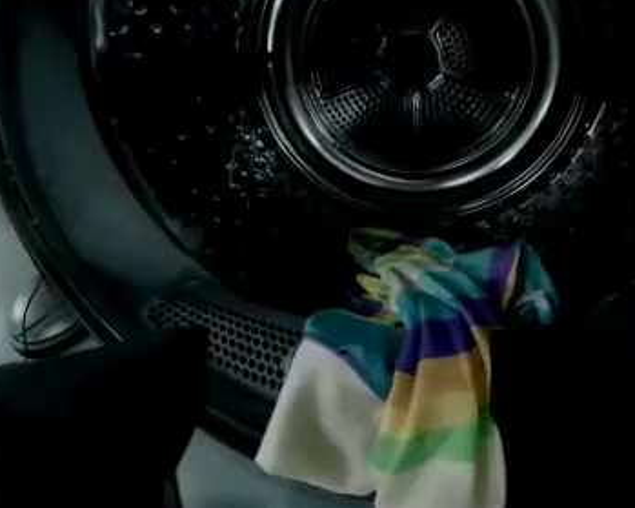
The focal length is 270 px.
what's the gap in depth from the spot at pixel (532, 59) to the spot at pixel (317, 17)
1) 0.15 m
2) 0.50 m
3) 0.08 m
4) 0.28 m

3

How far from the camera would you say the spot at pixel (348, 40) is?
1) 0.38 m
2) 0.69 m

1

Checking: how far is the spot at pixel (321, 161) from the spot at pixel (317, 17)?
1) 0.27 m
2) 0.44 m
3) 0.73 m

1

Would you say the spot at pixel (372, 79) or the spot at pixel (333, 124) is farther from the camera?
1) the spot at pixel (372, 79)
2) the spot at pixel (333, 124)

2

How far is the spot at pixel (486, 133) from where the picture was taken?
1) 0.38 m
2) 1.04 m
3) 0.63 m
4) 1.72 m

1

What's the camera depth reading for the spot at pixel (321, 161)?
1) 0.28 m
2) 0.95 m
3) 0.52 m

3

